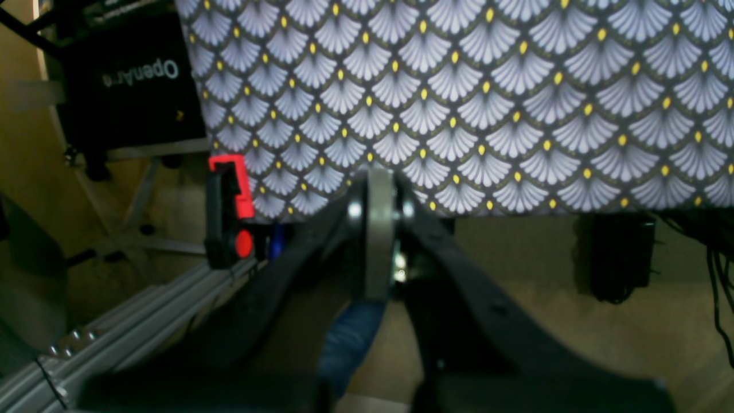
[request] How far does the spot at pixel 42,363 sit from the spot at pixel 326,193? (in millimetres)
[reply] about 415 millimetres
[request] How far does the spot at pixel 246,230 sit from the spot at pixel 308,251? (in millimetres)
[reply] about 206 millimetres
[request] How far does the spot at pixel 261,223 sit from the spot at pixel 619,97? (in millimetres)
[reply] about 271 millimetres
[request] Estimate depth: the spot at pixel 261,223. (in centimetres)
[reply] about 27.4 centimetres
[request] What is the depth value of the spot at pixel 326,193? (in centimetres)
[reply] about 24.9 centimetres
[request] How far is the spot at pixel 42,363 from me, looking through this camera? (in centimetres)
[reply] about 35.6 centimetres
